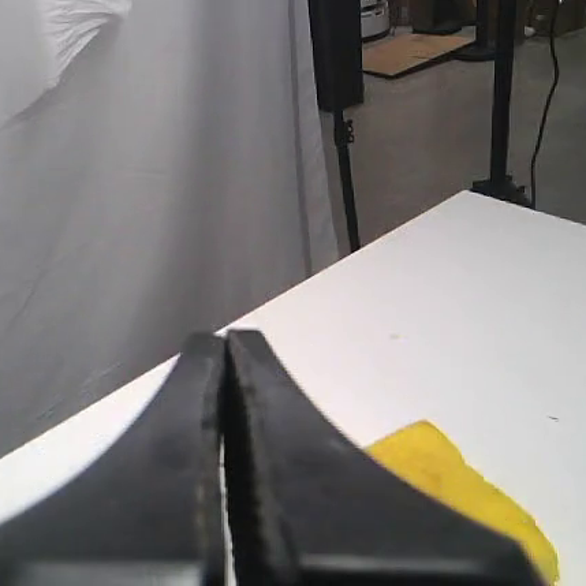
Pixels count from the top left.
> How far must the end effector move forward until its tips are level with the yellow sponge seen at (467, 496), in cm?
Approx. 24.1 cm.
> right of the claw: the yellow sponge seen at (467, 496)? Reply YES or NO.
YES.
